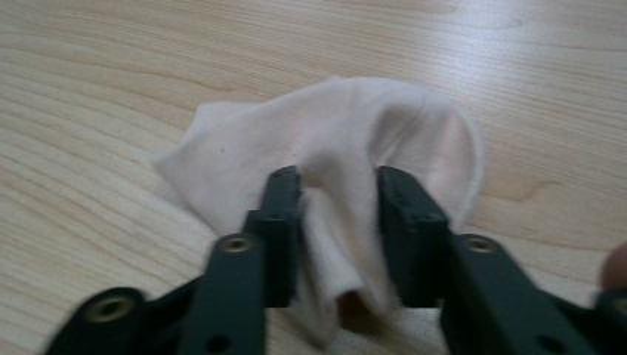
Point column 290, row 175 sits 9.2 centimeters from the camera.
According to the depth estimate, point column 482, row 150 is 11.4 centimeters from the camera.
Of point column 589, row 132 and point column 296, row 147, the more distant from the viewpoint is point column 589, row 132.
